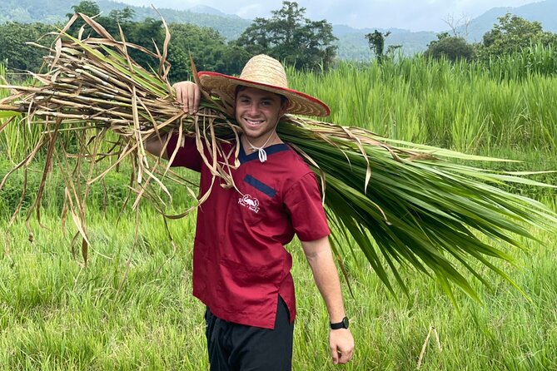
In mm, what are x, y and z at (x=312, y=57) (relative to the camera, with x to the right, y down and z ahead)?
(2885, -10802, 45812)

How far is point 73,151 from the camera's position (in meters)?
7.18

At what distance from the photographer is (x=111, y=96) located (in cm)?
176

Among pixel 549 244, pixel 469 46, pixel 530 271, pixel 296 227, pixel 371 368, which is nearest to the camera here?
pixel 296 227

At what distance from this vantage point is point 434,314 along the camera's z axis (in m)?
2.65

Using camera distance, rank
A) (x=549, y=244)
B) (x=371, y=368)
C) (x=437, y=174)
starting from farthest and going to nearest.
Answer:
(x=549, y=244), (x=371, y=368), (x=437, y=174)

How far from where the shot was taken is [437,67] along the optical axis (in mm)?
8617

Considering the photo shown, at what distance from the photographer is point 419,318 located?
2.59 metres

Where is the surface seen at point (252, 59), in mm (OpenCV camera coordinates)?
(-84, -409, 1756)

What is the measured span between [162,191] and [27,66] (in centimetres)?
4888

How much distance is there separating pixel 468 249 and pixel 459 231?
163 millimetres

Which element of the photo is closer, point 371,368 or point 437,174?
point 437,174

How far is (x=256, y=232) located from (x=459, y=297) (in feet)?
5.33

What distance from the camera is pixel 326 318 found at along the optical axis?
2.67m

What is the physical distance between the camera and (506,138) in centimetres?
686

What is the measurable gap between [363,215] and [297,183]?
50 cm

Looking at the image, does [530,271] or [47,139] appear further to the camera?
[530,271]

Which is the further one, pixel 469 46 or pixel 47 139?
pixel 469 46

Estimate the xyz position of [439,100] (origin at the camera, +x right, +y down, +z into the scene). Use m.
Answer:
(2.10, -1.11, 7.08)

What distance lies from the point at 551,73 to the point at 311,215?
8.79m

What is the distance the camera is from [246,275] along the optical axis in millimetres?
1685

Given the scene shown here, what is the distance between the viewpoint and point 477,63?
30.6ft

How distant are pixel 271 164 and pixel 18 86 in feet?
2.75
